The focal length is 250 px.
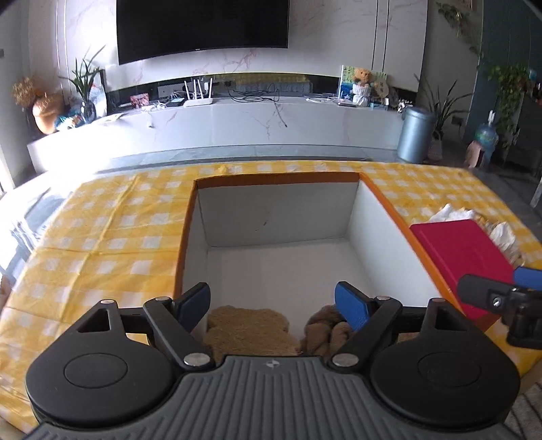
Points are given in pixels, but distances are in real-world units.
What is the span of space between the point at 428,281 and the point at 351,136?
1.665 metres

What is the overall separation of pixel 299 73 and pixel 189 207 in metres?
1.722

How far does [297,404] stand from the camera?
0.047 meters

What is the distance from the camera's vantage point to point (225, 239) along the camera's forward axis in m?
0.333

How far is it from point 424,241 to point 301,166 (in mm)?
376

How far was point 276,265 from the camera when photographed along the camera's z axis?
1.053 ft

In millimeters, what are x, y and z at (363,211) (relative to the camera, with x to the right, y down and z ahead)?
(114, -19, 301)

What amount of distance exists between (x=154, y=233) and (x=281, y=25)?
1570 millimetres

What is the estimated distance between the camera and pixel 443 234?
209 millimetres

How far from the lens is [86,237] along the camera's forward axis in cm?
35.1

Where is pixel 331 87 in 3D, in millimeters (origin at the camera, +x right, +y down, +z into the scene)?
(447, -1043, 1668)

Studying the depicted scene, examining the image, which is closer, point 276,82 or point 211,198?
point 211,198

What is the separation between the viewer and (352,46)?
56.16 inches

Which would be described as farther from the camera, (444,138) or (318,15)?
(444,138)

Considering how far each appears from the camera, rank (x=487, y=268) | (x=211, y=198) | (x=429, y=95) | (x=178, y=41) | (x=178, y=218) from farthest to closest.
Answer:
1. (x=429, y=95)
2. (x=178, y=41)
3. (x=178, y=218)
4. (x=211, y=198)
5. (x=487, y=268)

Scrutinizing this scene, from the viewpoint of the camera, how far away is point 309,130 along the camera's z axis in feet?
5.230

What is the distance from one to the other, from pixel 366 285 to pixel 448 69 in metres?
2.376

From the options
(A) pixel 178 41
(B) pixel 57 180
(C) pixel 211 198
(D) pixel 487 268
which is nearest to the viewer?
(D) pixel 487 268

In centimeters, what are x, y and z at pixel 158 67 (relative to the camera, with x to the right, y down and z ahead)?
(-80.5, -111.8, 140.7)

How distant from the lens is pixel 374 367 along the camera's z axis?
0.177ft

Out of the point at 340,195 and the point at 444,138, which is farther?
the point at 444,138

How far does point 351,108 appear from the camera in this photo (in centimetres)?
151.7

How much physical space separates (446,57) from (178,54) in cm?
218.3
